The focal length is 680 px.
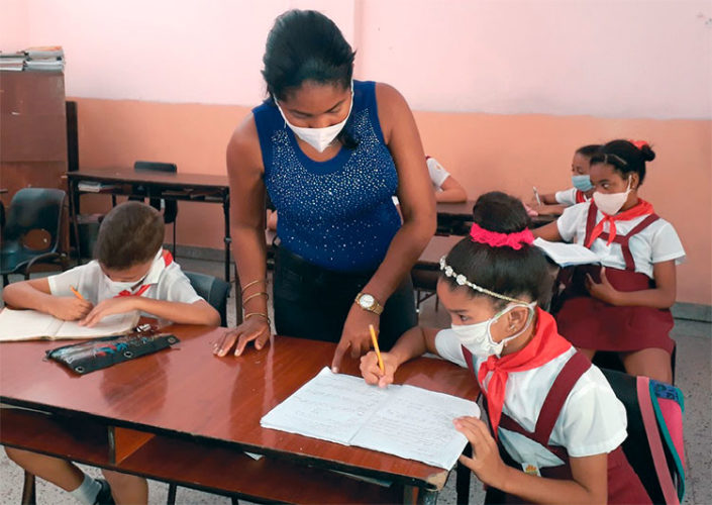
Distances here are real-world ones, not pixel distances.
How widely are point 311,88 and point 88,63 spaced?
5042 millimetres

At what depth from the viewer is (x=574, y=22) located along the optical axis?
14.0ft

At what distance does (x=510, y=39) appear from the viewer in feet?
14.5

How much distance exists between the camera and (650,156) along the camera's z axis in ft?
8.34

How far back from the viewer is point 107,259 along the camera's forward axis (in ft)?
5.38

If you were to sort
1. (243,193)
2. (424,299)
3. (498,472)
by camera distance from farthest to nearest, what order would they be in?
(424,299), (243,193), (498,472)

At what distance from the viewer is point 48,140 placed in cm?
492

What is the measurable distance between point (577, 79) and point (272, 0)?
2254 millimetres

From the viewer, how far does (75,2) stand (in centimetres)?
553

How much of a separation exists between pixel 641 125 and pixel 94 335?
3738mm

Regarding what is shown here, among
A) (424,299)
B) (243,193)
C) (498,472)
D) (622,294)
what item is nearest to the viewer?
(498,472)

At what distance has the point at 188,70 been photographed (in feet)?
17.4

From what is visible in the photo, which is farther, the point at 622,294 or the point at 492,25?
the point at 492,25

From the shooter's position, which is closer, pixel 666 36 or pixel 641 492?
pixel 641 492

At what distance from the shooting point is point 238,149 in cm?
145

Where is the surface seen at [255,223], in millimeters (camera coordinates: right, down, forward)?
(-234, -67, 1563)

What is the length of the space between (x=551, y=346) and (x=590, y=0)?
362 cm

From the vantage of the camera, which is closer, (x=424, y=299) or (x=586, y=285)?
(x=586, y=285)

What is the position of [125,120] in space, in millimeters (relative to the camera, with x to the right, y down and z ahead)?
(-1885, -1079, 5527)

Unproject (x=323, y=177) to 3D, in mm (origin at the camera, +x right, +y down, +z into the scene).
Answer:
(-68, -158, 1421)

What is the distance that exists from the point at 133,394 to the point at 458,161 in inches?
147

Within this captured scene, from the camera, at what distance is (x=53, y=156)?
16.2ft

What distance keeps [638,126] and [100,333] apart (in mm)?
3716
